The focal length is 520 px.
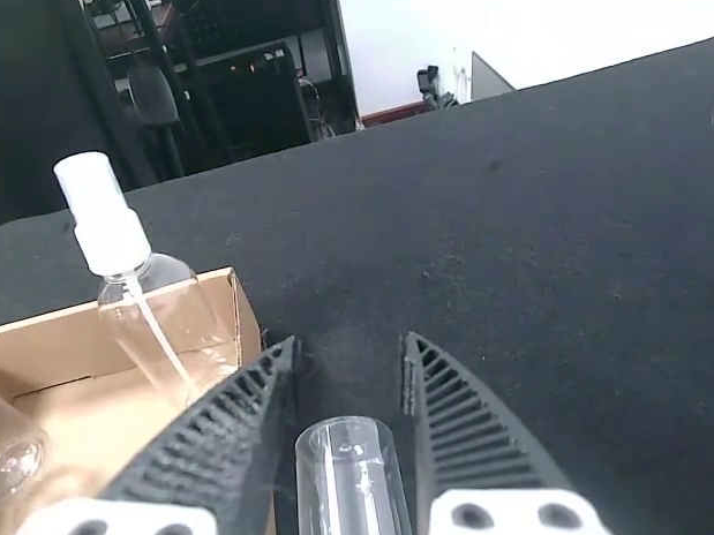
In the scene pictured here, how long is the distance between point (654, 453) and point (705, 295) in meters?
0.090

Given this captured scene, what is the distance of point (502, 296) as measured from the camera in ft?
0.905

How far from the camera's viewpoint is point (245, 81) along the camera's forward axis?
109.2 cm

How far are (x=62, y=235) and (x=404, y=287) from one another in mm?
279

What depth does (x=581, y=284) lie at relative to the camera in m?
0.272

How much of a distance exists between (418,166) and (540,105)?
110 mm

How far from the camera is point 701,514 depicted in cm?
19.2

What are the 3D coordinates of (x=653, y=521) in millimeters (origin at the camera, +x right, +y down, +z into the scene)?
(109, 93, 194)

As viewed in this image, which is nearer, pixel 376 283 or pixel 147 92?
pixel 376 283

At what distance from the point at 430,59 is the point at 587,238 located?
1.159 m

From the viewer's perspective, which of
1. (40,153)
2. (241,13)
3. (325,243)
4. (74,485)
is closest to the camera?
(74,485)

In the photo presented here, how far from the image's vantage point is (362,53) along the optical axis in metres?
1.307

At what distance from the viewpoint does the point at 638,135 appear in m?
0.351

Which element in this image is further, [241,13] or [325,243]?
[241,13]

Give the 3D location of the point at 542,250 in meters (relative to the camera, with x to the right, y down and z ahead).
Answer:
(0.103, -0.009, 0.293)

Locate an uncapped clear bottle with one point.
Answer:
(346, 487)

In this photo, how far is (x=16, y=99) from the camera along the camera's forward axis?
60.7cm

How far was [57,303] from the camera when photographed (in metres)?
0.349
